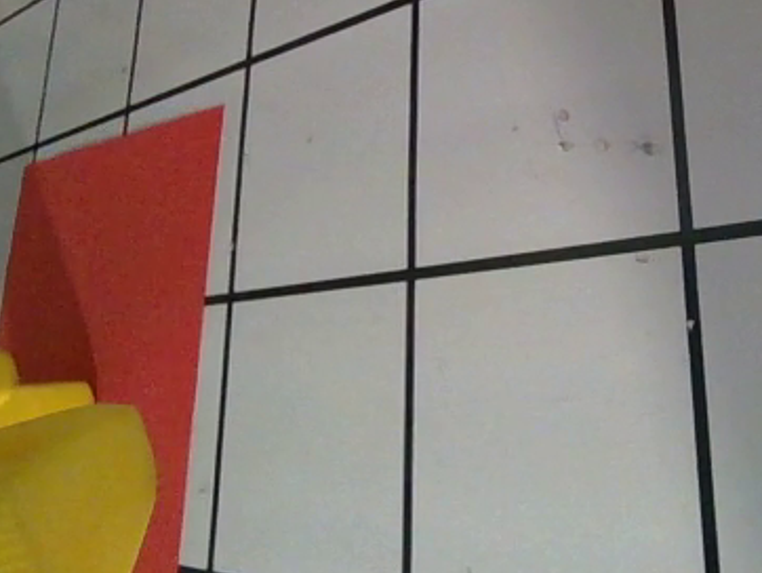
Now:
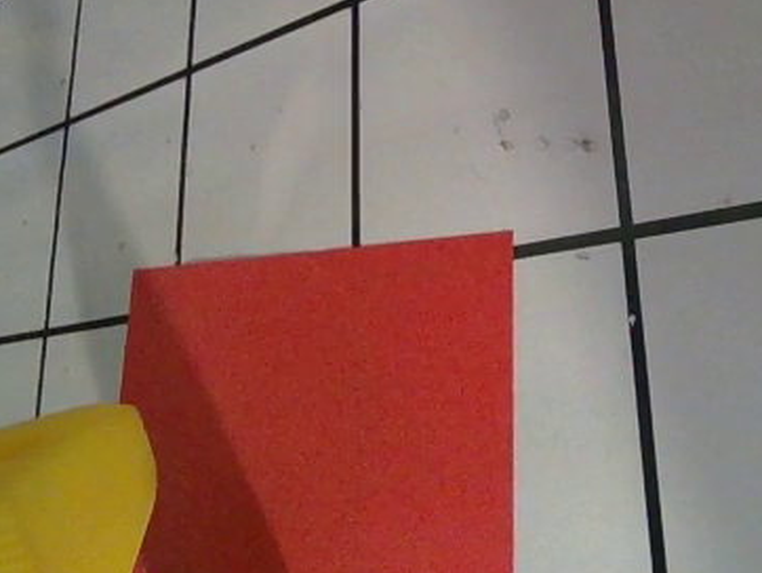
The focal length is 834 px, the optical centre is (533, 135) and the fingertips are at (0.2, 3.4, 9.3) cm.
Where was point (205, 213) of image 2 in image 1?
[260, 204]
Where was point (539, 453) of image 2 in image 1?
[593, 453]
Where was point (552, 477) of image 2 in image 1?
[605, 477]
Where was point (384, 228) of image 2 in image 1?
[439, 224]
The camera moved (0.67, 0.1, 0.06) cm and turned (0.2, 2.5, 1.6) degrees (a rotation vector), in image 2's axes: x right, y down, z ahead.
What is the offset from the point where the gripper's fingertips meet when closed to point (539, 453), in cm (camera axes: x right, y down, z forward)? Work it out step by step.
Match in image 1: (593, 453)
Lens distortion: small
Corrected for the turn = (593, 453) rotated by (-0.2, -2.5, -1.6) degrees = (565, 454)
Shift in x = 565 − 539 = 26 px
Pixels from centre = 565 − 533 = 32 px
Depth = (focal length × move right − pixels from centre × move ahead) ÷ shift = (834 × 0.67 − 32 × 0.06) ÷ 26 = (558.78 − 1.92) ÷ 26 = 556.86 ÷ 26 = 21.4 cm
Right of the camera = (x − centre x) × depth ÷ focal length = (539 − 533) × 21.4 ÷ 834 = 0.2 cm
Down from the camera = (y − centre y) × depth ÷ focal length = (453 − 135) × 21.4 ÷ 834 = 8.2 cm
Offset = (right, down, depth) − fingertips = (0.2, 8.2, 21.4) − (0.2, 3.4, 9.3) = (0.0, 4.8, 12.1) cm
If I closed now, would that point be between the fingertips? no
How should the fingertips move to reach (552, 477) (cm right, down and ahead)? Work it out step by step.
Match in image 1: (605, 477)
Lens distortion: small
Corrected for the turn = (605, 477) rotated by (-0.2, -2.5, -1.6) degrees = (578, 478)
Shift in x = 578 − 552 = 26 px
Pixels from centre = 578 − 533 = 45 px
Depth = (focal length × move right − pixels from centre × move ahead) ÷ shift = (834 × 0.67 − 45 × 0.06) ÷ 26 = (558.78 − 2.7) ÷ 26 = 556.08 ÷ 26 = 21.4 cm
Right of the camera = (x − centre x) × depth ÷ focal length = (552 − 533) × 21.4 ÷ 834 = 0.5 cm
Down from the camera = (y − centre y) × depth ÷ focal length = (477 − 135) × 21.4 ÷ 834 = 8.8 cm
Offset = (right, down, depth) − fingertips = (0.5, 8.8, 21.4) − (0.2, 3.4, 9.3) = (0.3, 5.4, 12.1) cm
If I closed now, would that point be between the fingertips? no
